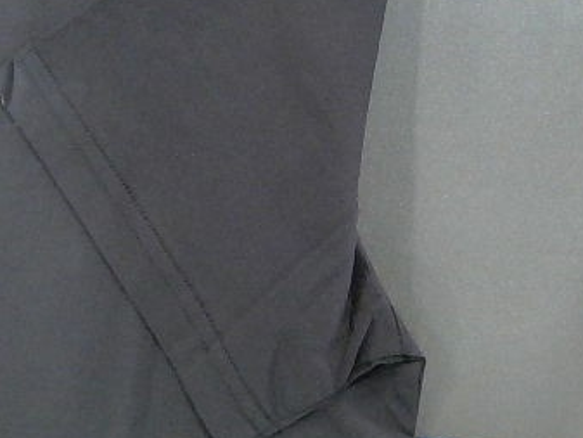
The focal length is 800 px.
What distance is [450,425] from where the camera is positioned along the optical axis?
290 millimetres

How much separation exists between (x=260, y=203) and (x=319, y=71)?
2.12 inches

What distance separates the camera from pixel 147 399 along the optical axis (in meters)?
0.304

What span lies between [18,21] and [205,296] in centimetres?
13.2

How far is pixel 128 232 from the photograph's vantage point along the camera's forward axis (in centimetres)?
30.6

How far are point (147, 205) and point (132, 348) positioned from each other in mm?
55

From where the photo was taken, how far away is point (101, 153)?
309 millimetres

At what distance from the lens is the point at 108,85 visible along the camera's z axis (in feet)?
1.017

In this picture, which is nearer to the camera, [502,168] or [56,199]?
[502,168]

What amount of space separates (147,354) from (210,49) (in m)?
0.119

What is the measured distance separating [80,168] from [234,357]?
0.309ft

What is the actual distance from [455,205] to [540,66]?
0.058m

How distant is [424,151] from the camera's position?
294 millimetres

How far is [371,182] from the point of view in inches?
11.67

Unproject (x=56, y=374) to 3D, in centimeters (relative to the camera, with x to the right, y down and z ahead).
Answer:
(-9.1, 6.0, 30.8)

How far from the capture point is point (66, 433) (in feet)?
1.006

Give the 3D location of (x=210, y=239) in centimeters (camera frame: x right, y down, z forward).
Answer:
(-3.1, 0.8, 30.2)

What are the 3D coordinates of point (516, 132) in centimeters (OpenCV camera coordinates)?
(8.1, -3.1, 29.0)

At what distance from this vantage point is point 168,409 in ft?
0.993
